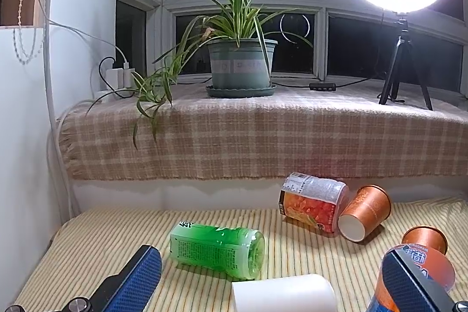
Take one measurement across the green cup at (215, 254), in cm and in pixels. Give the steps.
Actual size ≈ 5.8 cm
Edges: (214, 272), (219, 227)
Apparent size = √((219 - 214)² + (272 - 227)²) = 45 px
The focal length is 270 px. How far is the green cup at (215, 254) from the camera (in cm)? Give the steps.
Depth = focal length × actual size / apparent size = 270 × 5.8 / 45 = 34.8 cm
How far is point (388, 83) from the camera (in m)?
0.490
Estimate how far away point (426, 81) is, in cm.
120.0
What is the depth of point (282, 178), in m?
0.490
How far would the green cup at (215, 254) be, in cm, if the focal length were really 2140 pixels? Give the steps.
Depth = focal length × actual size / apparent size = 2140 × 5.8 / 45 = 275.8 cm
